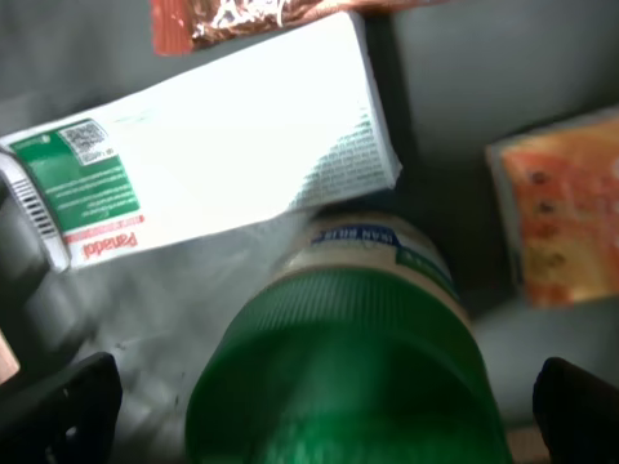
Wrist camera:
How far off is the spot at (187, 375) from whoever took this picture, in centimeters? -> 18.9
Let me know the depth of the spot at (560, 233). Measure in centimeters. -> 11.7
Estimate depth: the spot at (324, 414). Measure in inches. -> 2.8
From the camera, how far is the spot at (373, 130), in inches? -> 4.7
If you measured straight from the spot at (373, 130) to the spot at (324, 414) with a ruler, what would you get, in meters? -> 0.079
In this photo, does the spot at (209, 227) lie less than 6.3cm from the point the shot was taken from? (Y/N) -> N
